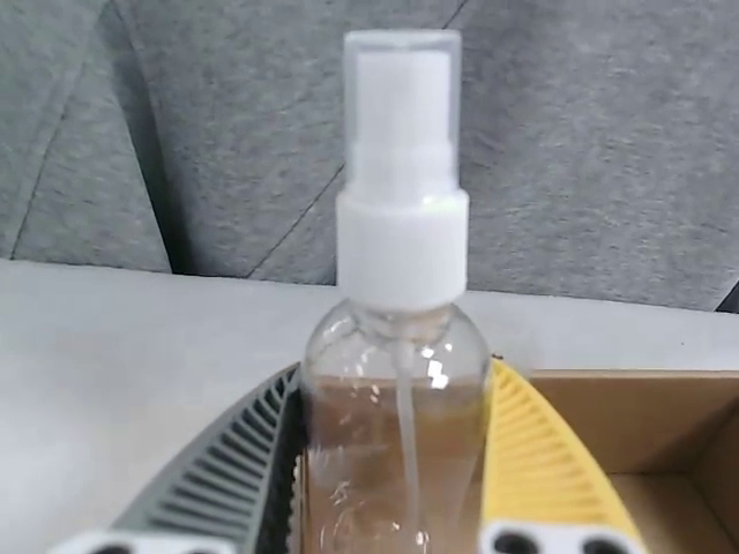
Prompt: Can you tell how far point (283, 298) is from the camera (mm)? Just the number.
Response: 269

Prompt: Estimate the distance between the camera and point (652, 419). (Unit: mm) Just the number.
Response: 187

Prompt: How far is point (283, 298) to point (396, 503) (mm)? Just the number.
Response: 169

Prompt: Determine whether point (396, 503) or point (118, 192) is closer to the camera.
Response: point (396, 503)

Prompt: Depth of point (194, 249) from the viewer (mm)? Just the number.
Response: 281

